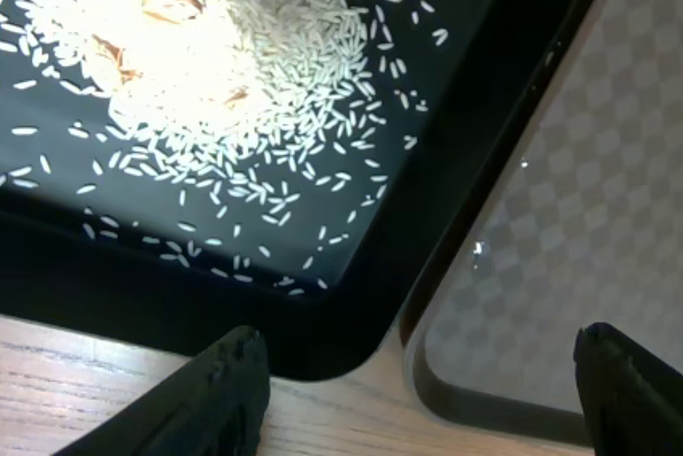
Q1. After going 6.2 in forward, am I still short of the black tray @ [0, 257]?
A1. Nope

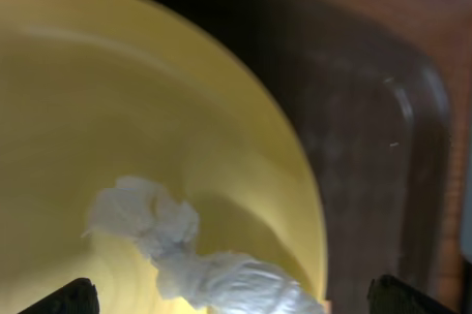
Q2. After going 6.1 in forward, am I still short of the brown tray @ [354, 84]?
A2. Nope

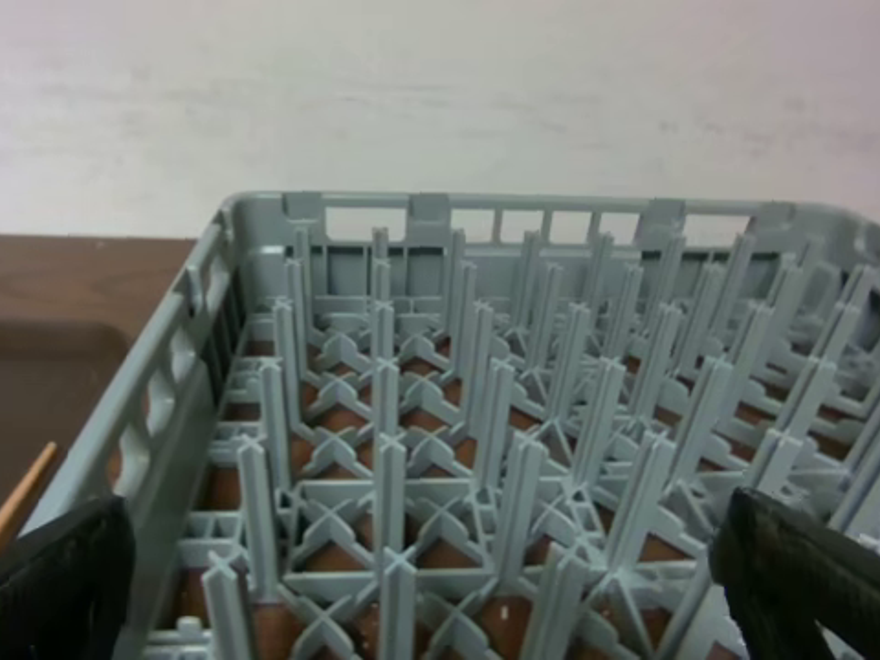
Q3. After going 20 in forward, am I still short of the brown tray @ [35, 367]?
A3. Nope

